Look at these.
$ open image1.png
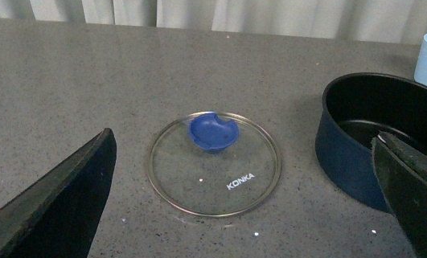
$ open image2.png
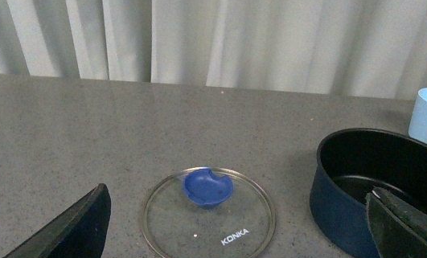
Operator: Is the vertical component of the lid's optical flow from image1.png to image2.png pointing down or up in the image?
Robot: Down
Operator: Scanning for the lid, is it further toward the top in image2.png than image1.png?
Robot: No
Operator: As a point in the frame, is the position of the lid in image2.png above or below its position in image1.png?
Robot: Below
